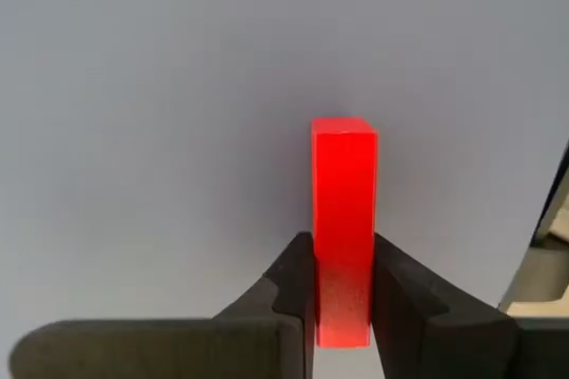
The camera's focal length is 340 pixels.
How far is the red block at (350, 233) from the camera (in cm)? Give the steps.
Physical size ~ 1.6 cm
Edges: (312, 233), (373, 233)
Apparent size = 373 - 312 = 61 px
Depth = focal length * physical size / apparent size = 340 * 1.6 / 61 = 8.9 cm
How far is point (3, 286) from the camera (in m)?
0.105
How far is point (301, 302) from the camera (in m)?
0.066
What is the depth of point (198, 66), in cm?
9.6
